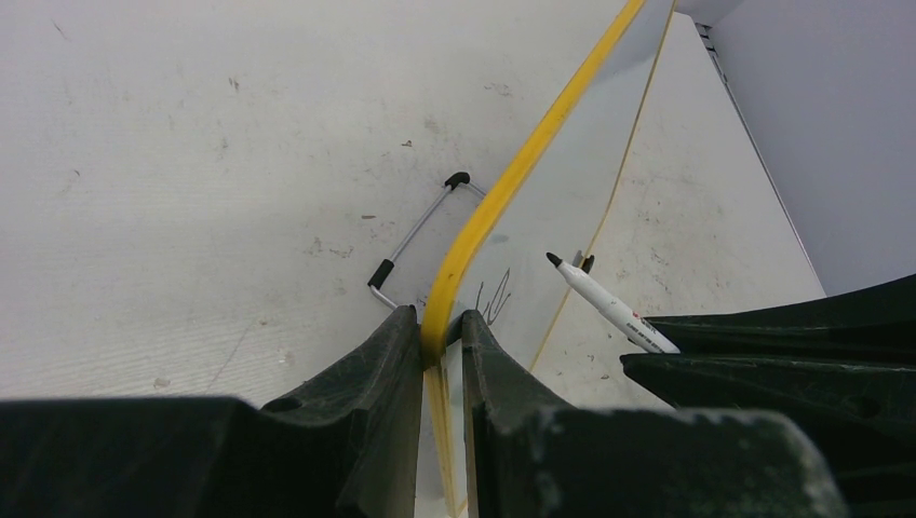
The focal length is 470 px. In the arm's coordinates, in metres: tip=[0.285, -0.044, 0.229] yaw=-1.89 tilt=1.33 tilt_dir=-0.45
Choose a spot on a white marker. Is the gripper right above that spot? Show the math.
White marker: at (644, 335)
Where the gripper would land: (439, 317)
Error right in the picture ≈ 0.102 m
Error up in the picture ≈ 0.010 m (measured in the arm's xy plane; from this camera angle, the point appears below the landing spot)
Picture right, in the arm's axes = (cos(yaw), sin(yaw)) = (cos(-1.89), sin(-1.89)) = (-0.314, -0.949)
Picture up, in the arm's axes = (-sin(yaw), cos(yaw)) = (0.949, -0.314)
Move = error right * picture right + error up * picture up = 0.102 * (-0.314, -0.949) + 0.010 * (0.949, -0.314) = (-0.023, -0.100) m
New position = tip + move = (0.285, -0.044) + (-0.023, -0.100) = (0.262, -0.144) m
Length of the move = sqrt((-0.023)^2 + (-0.100)^2) = 0.103 m
Lined up (within 0.02 m)? 0.103 >= 0.02, so no
